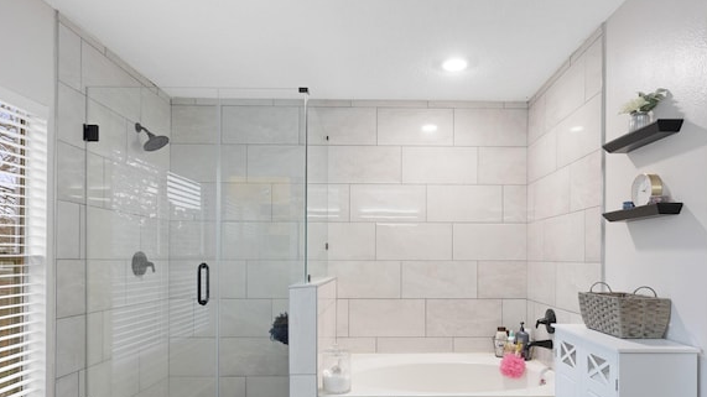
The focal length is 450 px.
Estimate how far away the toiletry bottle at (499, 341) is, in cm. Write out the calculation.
Edge pixels: (504, 326), (495, 356)
Real size ≈ 23.0 cm
Apparent size = √((504 - 495)² + (356 - 326)²) = 31 px
Distance from the camera = focal length · real size / apparent size = 450 · 23.0 / 31 = 333.9 cm
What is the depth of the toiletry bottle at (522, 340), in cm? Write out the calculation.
Edge pixels: (522, 321), (522, 357)
Real size ≈ 26.0 cm
Apparent size = 357 - 321 = 36 px
Distance from the camera = focal length · real size / apparent size = 450 · 26.0 / 36 = 325.0 cm
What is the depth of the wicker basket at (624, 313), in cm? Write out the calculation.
Edge pixels: (578, 305), (671, 314)
Real size ≈ 37.0 cm
Apparent size = √((671 - 578)² + (314 - 305)²) = 93 px
Distance from the camera = focal length · real size / apparent size = 450 · 37.0 / 93 = 179.0 cm
